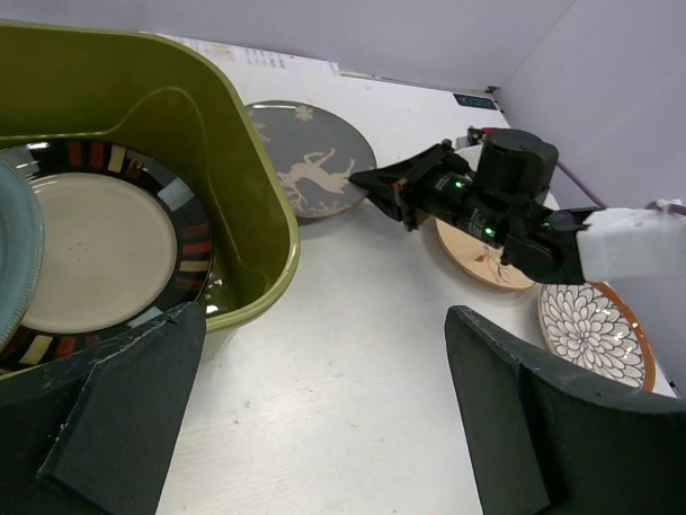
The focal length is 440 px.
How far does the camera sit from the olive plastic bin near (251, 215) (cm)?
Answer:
approximately 38.4 centimeters
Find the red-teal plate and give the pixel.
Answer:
(100, 255)
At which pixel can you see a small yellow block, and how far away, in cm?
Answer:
The camera can't see the small yellow block from here.
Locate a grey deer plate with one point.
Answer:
(308, 176)
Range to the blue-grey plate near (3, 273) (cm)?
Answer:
approximately 30.0 centimeters
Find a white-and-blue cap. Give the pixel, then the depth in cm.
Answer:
I can't answer that: there isn't a white-and-blue cap in the photo.
